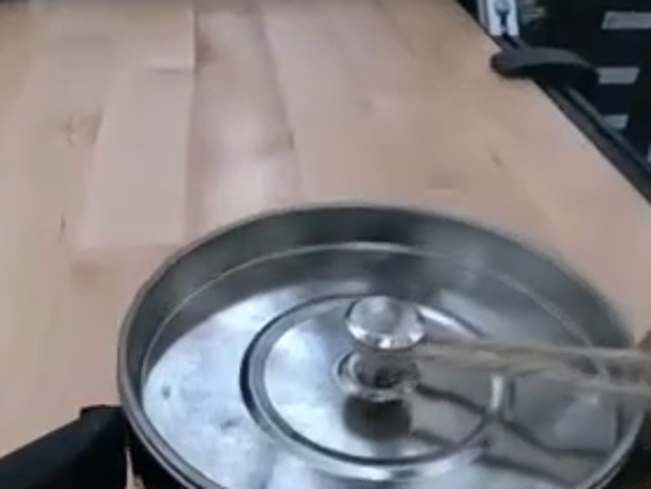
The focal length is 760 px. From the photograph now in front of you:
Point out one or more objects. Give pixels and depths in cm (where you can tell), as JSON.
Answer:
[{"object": "knobbed lid", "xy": [381, 337], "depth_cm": 10.2}, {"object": "paper tag", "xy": [631, 485]}]

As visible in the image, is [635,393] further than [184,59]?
No

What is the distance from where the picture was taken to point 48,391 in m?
0.223

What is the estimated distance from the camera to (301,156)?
1.177ft

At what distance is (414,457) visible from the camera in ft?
0.298

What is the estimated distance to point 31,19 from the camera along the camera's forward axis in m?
0.509

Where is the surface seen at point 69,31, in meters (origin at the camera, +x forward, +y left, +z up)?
(0.494, 0.161, 0.133)

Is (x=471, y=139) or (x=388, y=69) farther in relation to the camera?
(x=388, y=69)

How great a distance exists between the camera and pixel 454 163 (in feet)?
1.174

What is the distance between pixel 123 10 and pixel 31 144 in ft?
0.691

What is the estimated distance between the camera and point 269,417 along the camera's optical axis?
0.097 meters

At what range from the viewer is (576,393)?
9.9 cm

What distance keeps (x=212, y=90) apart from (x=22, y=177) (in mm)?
126

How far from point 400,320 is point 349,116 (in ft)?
0.994

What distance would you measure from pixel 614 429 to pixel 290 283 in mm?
54

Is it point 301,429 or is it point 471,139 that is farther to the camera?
point 471,139

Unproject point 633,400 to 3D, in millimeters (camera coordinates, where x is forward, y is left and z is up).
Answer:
(96, -40, -20)

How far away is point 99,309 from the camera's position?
0.256 meters
